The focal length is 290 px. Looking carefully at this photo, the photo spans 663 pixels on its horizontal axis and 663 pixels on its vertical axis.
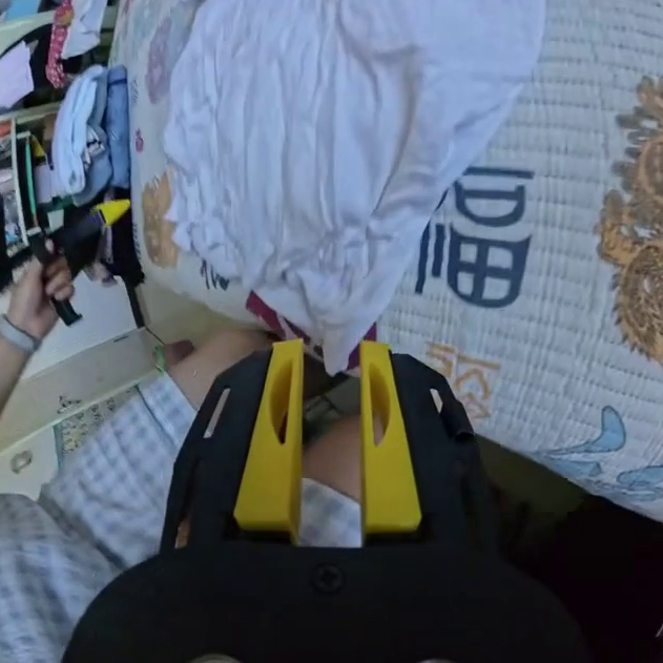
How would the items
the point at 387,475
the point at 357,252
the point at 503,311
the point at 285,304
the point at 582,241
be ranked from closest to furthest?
the point at 387,475 < the point at 582,241 < the point at 503,311 < the point at 357,252 < the point at 285,304

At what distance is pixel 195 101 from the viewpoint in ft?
0.76

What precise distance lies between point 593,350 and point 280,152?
0.732 ft

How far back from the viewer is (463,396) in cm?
16.1

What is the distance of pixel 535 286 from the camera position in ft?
0.39

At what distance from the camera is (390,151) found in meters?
0.14

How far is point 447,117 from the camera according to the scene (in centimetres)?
11.5

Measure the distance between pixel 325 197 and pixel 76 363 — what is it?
2522mm

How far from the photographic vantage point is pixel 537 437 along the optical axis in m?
0.14

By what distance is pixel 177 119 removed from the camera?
263 mm

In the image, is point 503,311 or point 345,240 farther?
point 345,240

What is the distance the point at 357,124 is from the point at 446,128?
0.05 m

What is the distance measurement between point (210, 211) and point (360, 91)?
0.636 ft

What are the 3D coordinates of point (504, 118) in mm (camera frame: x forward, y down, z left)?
(99, -96, -76)

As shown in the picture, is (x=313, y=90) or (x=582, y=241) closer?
(x=582, y=241)

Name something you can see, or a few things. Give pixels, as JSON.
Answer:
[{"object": "shirt", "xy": [353, 81]}]

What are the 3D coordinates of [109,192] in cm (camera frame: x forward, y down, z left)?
(40.9, -25.3, 39.2)

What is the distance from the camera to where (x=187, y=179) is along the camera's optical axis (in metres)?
0.28
